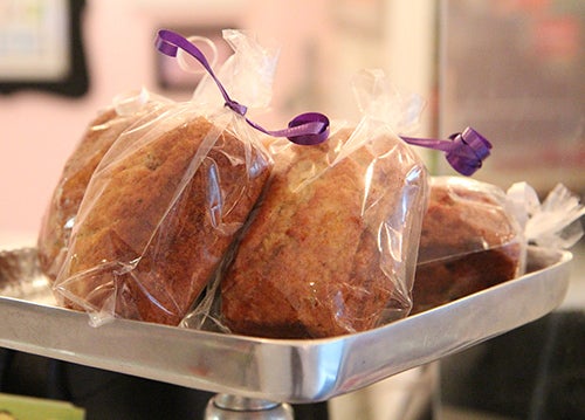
Q1. between the crinkled plastic wrap at [164, 211] and pixel [539, 348] which is further from camera
A1. Farther: pixel [539, 348]

Q2. At what distance from the camera does pixel [448, 255] appear? I need it in centimeters.
A2. About 93.0 cm.

Q3. Could you estimate how far pixel [483, 318] is from the camera? I need it in centimeters.
A3. Its depth is about 84.3 cm.

Q4. Is distance camera to pixel [280, 172] smaller than 40 cm? True or false?
A4. false

